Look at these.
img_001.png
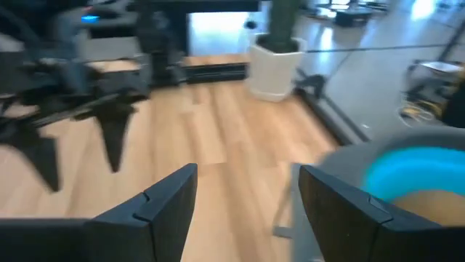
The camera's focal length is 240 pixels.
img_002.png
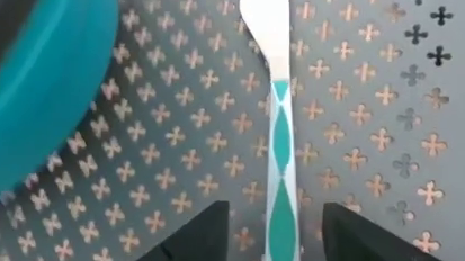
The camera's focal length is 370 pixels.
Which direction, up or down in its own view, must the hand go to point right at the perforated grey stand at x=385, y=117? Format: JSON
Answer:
{"value": "up"}
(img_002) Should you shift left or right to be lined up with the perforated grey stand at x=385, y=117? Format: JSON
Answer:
{"value": "right"}
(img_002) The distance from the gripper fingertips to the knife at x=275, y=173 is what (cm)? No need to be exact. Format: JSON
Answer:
{"value_cm": 2}
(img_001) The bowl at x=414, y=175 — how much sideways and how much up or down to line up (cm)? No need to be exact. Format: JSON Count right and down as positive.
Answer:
{"right_cm": 14, "down_cm": 5}
